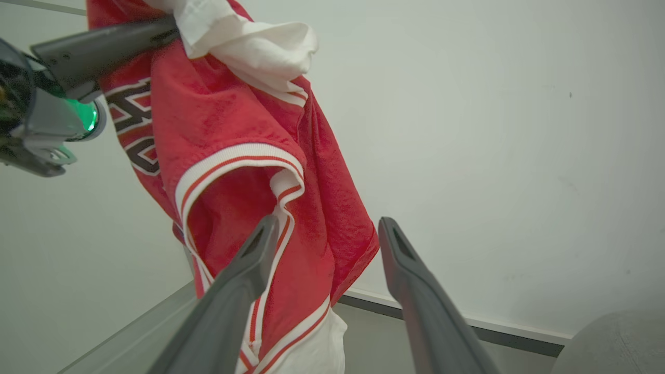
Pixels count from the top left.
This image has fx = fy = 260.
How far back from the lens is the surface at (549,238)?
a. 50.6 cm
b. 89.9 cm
a. 50.6 cm
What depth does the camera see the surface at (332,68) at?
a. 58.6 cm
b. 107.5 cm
a. 58.6 cm
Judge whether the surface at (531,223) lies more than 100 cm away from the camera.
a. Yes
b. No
b. No
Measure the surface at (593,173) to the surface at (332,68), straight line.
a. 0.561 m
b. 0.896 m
a. 0.561 m
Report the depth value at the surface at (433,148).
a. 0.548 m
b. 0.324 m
a. 0.548 m
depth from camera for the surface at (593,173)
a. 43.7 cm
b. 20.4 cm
a. 43.7 cm
